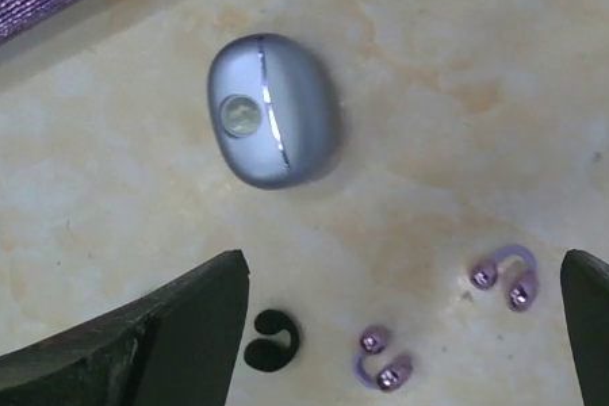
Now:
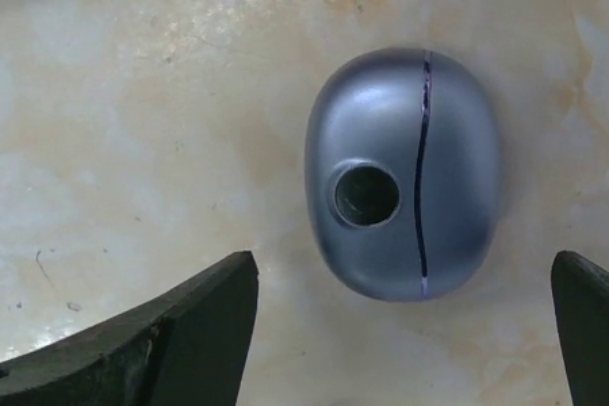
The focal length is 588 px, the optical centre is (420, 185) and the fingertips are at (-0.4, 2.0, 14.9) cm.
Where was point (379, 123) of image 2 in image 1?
[238, 72]
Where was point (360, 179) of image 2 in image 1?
[235, 106]
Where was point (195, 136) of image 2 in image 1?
[152, 122]
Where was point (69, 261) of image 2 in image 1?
[86, 224]
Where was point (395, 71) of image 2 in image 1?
[243, 44]
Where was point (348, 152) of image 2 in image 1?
[225, 93]
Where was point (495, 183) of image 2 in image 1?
[320, 97]
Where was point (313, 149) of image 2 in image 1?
[210, 101]
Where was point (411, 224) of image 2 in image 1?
[269, 124]
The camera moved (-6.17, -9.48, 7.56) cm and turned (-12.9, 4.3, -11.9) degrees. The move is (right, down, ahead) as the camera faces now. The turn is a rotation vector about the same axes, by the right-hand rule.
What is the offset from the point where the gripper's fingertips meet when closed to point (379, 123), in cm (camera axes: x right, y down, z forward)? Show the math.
Match in image 1: (238, 72)
Lens distortion: small
Corrected for the turn = (238, 72) rotated by (12.9, -4.3, 11.9) degrees = (217, -124)
Parallax in y = -124 - 123 = -247 px
Pixels from centre = -124 - 185 = -309 px
Depth = (focal length * move down - pixels from centre * move ahead) / parallax = (588 * (-9.48) - (-309) * 7.56) / (-247) = (-5574.24 - (-2336.04)) / (-247) = -3238.2 / (-247) = 13.1 cm
Right of the camera = (x - centre x) * depth / focal length = (379 - 420) * 13.1 / 588 = -0.9 cm
Down from the camera = (y - centre y) * depth / focal length = (123 - 185) * 13.1 / 588 = -1.4 cm
From the fingertips = (right, down, depth) - fingertips = (-0.9, -1.4, 13.1) - (-0.4, 2.0, 14.9) = (-0.5, -3.4, -1.8) cm
Between the fingers? no
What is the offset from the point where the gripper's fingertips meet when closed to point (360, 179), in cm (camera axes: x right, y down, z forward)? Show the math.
Match in image 1: (235, 106)
Lens distortion: small
Corrected for the turn = (235, 106) rotated by (12.9, -4.3, 11.9) degrees = (208, -85)
Parallax in y = -85 - 179 = -264 px
Pixels from centre = -85 - 185 = -270 px
Depth = (focal length * move down - pixels from centre * move ahead) / parallax = (588 * (-9.48) - (-270) * 7.56) / (-264) = (-5574.24 - (-2041.2)) / (-264) = -3533.04 / (-264) = 13.4 cm
Right of the camera = (x - centre x) * depth / focal length = (360 - 420) * 13.4 / 588 = -1.4 cm
Down from the camera = (y - centre y) * depth / focal length = (179 - 185) * 13.4 / 588 = -0.1 cm
From the fingertips = (right, down, depth) - fingertips = (-1.4, -0.1, 13.4) - (-0.4, 2.0, 14.9) = (-1.0, -2.1, -1.5) cm
Between the fingers? no
